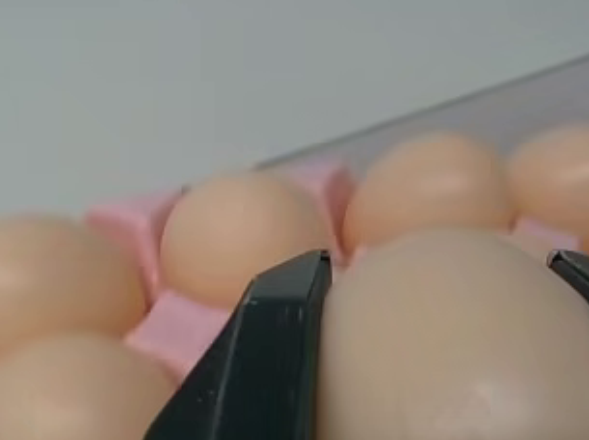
the depth at the surface at [252, 222] (inches)? Tell me briefly. 6.3 in from the camera.
What depth would a depth sensor at the camera report for the surface at [588, 332] (inches)? Tell me briefly. Somewhere near 3.0 in.
I want to know how far the surface at [252, 222] is from the surface at [503, 392]. Measure in inches. Tell me briefly. Around 3.8 in.
Depth reading at the surface at [559, 209] (inches)? Tell me briefly. Looks like 7.6 in.
What's the z-distance of the surface at [445, 141] from the camera (inches)? Tell me briefly. I'd estimate 7.6 in.
Camera distance of the surface at [582, 263] (inches)? Tell me briefly. About 3.5 in.
